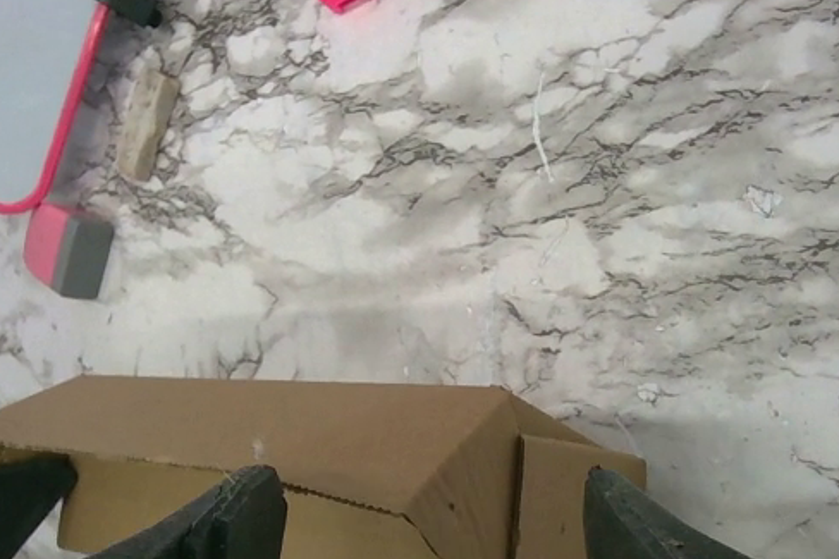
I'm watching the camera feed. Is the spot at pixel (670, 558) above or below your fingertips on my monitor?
Below.
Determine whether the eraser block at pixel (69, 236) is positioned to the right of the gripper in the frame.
No.
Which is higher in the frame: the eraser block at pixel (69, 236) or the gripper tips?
The eraser block at pixel (69, 236).
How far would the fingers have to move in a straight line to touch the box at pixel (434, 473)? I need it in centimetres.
0.3
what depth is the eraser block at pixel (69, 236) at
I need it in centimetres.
39.0
